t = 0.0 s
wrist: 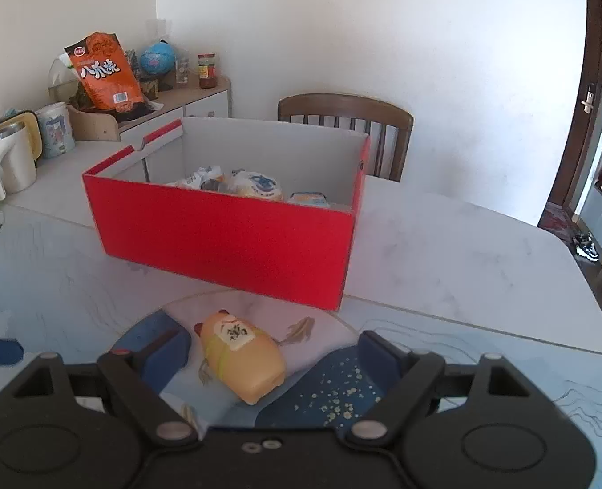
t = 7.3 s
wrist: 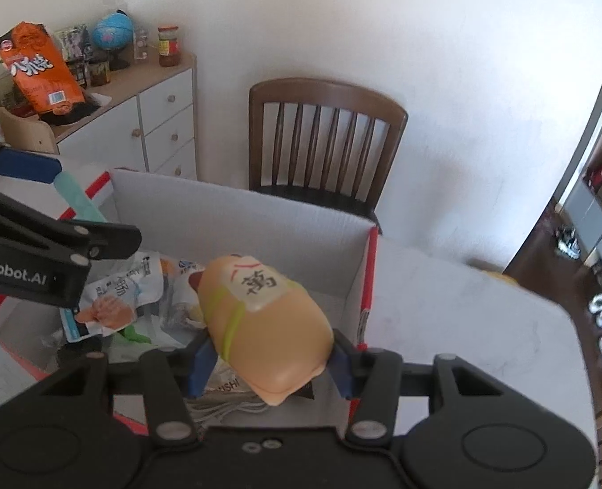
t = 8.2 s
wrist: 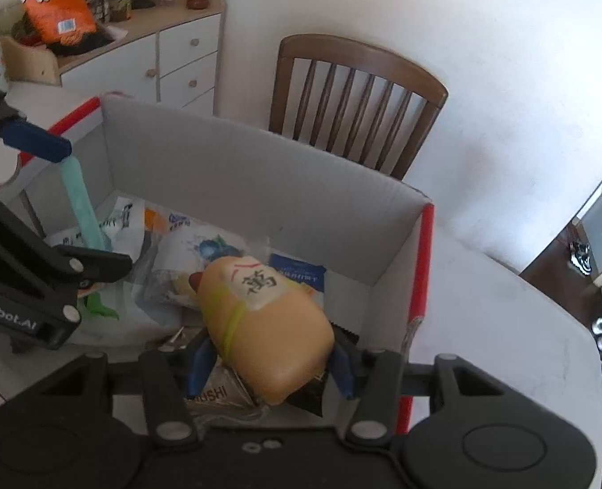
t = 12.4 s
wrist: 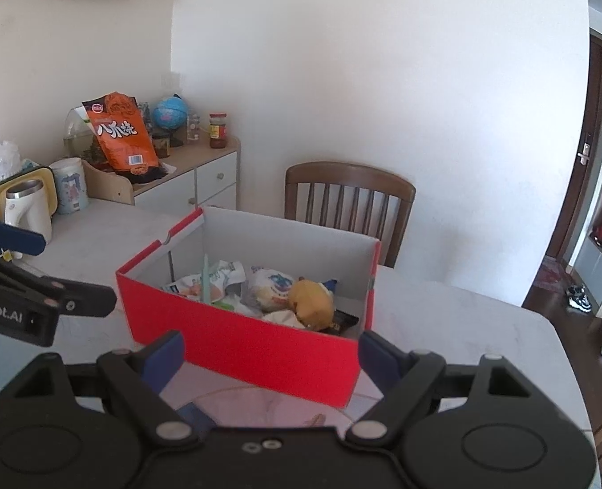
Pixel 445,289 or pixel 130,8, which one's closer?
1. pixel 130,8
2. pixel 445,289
2.
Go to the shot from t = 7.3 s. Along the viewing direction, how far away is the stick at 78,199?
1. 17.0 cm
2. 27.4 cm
1.
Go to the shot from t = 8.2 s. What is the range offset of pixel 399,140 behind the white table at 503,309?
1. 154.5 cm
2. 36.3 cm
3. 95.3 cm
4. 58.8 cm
4.
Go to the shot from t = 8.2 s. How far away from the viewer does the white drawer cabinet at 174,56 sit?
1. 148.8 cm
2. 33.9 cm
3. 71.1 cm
3.
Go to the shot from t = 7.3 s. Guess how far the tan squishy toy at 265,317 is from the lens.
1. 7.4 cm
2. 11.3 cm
2.
